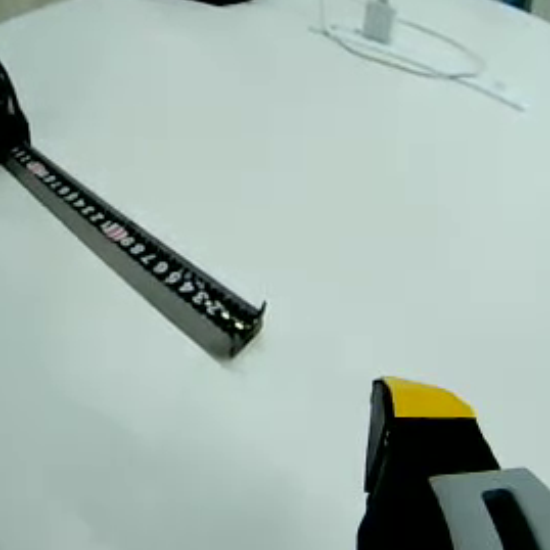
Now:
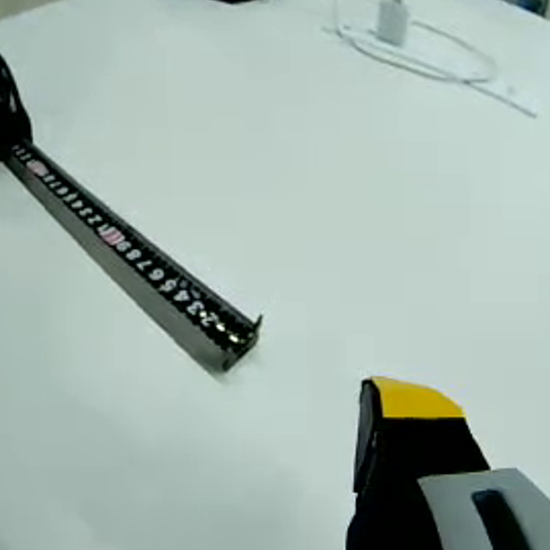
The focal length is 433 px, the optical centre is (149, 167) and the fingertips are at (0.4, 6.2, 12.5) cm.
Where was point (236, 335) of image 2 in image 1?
[242, 322]
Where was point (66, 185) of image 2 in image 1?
[67, 184]
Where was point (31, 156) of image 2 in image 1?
[31, 158]
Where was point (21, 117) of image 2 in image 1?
[19, 120]
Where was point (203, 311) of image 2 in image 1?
[208, 301]
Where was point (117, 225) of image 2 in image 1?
[120, 222]
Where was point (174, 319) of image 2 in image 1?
[180, 310]
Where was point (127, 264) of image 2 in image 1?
[131, 259]
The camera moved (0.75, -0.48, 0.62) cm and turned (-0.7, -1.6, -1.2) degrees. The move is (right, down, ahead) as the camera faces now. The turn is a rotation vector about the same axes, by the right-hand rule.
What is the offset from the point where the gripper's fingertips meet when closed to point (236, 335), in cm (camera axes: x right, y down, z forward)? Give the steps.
Match in image 1: (242, 322)
Lens distortion: too large to triangulate
Estimated depth ≈ 18.5 cm
Right of the camera ≈ 4.0 cm
Down from the camera ≈ 7.7 cm
Offset = (right, down, depth) - fingertips = (4.0, 7.7, 18.5) - (0.4, 6.2, 12.5) = (3.6, 1.5, 6.0) cm
Between the fingers? no
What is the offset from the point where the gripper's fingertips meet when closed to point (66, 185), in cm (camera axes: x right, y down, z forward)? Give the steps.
Match in image 1: (67, 184)
Lens distortion: small
Corrected for the turn = (67, 184) rotated by (0.7, 1.6, 1.2) degrees = (79, 177)
Parallax in x = 79 - 66 = 13 px
Pixels from centre = 79 - 149 = -70 px
Depth = (focal length · move right - pixels from centre · move ahead) / parallax = (433 · 0.75 - (-70) · 0.62) / 13 = (324.75 - (-43.4)) / 13 = 368.15 / 13 = 28.3 cm
Right of the camera = (x - centre x) · depth / focal length = (66 - 149) · 28.3 / 433 = -5.4 cm
Down from the camera = (y - centre y) · depth / focal length = (185 - 167) · 28.3 / 433 = 1.2 cm
Offset = (right, down, depth) - fingertips = (-5.4, 1.2, 28.3) - (0.4, 6.2, 12.5) = (-5.8, -5.0, 15.8) cm
Between the fingers? no
